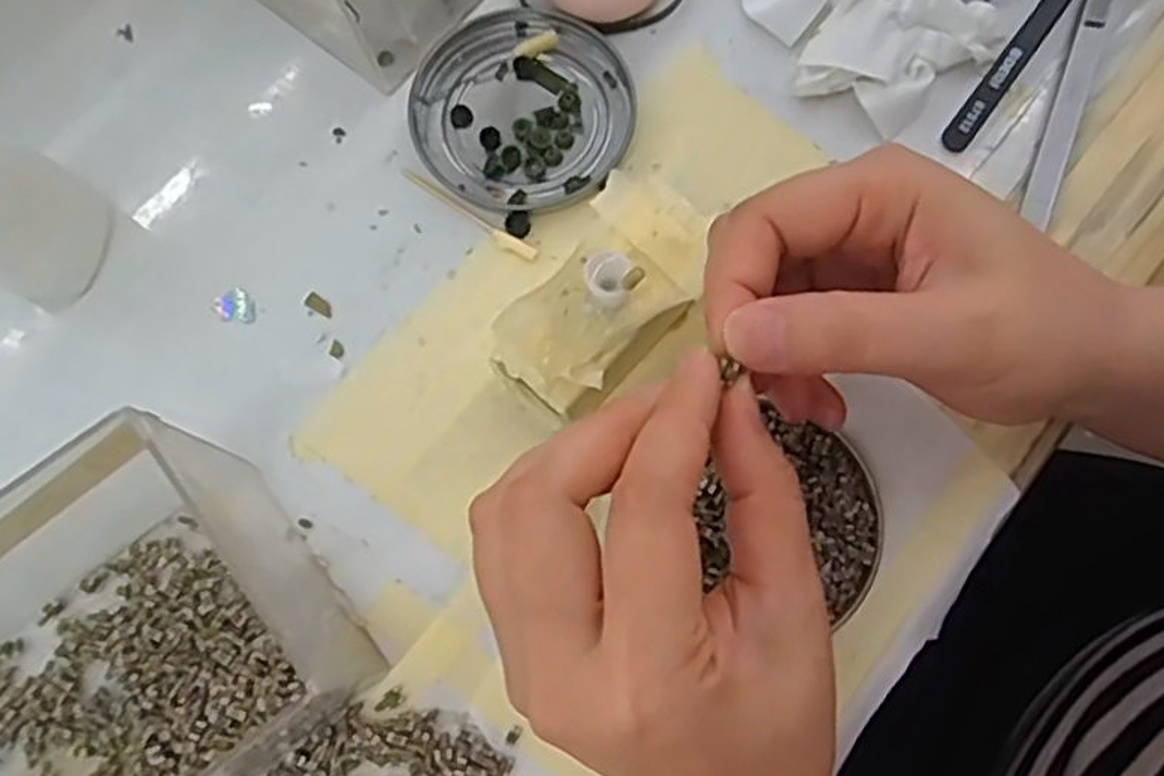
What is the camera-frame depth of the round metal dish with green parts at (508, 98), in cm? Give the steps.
Opposite edges: (407, 110), (637, 110)
Physical size across the line of sight ≈ 8.4 cm
Apparent size = 637 − 407 = 230 px
Focal length ≈ 870 px
Distance from the camera = focal length × physical size / apparent size = 870 × 8.4 / 230 = 31.8 cm
